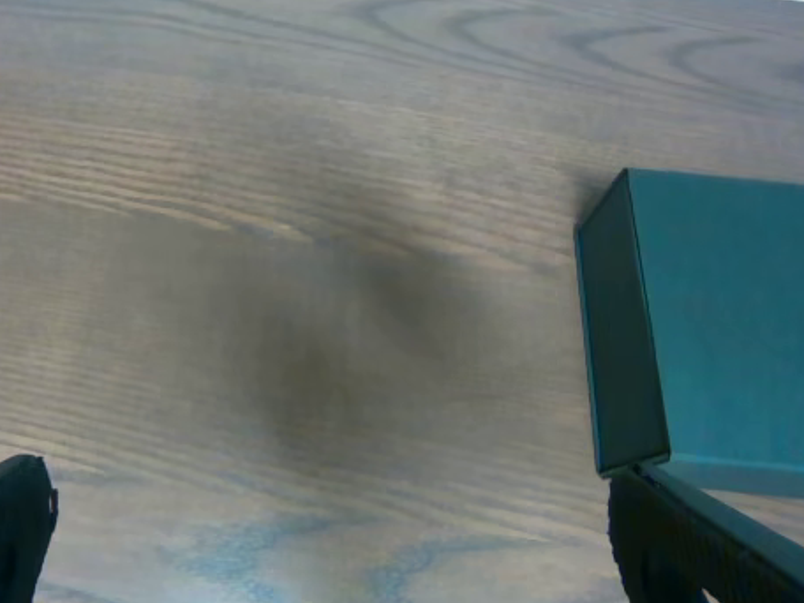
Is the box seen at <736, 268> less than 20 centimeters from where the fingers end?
No
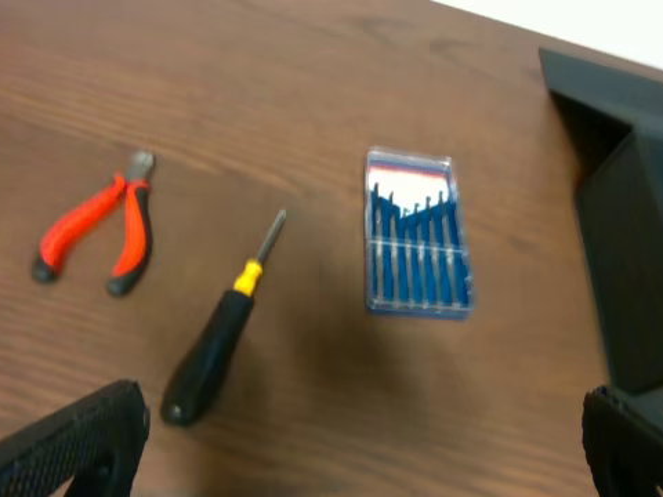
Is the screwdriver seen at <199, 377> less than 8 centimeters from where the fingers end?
No
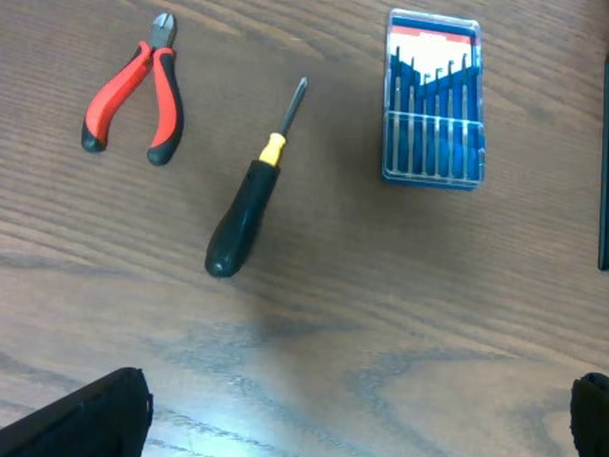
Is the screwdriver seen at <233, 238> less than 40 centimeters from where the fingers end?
Yes
